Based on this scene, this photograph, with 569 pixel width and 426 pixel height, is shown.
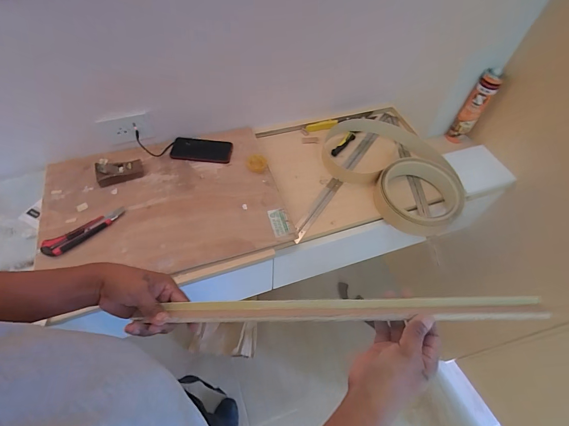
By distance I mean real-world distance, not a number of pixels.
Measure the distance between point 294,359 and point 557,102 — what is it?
1216 millimetres

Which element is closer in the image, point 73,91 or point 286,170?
point 73,91

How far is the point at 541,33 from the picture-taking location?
670 mm

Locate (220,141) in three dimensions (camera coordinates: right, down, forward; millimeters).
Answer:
(-174, -195, 827)

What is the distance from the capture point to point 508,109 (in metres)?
0.828

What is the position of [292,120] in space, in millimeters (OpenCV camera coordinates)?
(23, -269, 889)

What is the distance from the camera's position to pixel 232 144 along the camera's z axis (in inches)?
32.61

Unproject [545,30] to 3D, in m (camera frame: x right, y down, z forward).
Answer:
(0.569, -0.398, 0.664)

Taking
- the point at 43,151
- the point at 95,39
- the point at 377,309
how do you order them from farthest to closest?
1. the point at 43,151
2. the point at 95,39
3. the point at 377,309

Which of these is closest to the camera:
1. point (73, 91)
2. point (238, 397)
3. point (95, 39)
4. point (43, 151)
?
point (95, 39)

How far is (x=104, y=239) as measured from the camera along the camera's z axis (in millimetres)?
662

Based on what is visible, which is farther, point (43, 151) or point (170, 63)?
point (43, 151)

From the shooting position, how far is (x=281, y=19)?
48.7 centimetres

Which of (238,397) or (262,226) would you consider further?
(238,397)

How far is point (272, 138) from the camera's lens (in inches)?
35.30

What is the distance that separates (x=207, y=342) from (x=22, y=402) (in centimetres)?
109.4

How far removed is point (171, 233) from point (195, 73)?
1.148 feet

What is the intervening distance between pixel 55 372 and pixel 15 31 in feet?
2.003

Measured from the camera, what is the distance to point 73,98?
0.655 m

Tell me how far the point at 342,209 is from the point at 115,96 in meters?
0.588

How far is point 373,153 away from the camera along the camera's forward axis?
88.5 centimetres

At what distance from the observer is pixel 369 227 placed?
0.763 m

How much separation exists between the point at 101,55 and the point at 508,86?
95.2 cm
